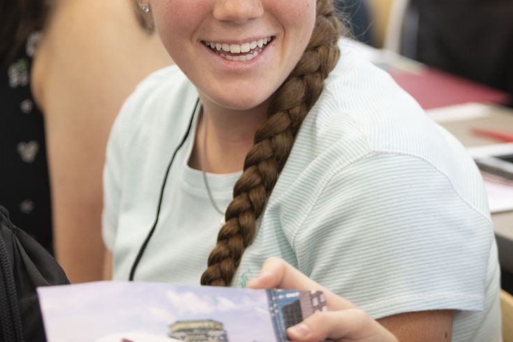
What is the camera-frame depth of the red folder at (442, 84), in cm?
293.1
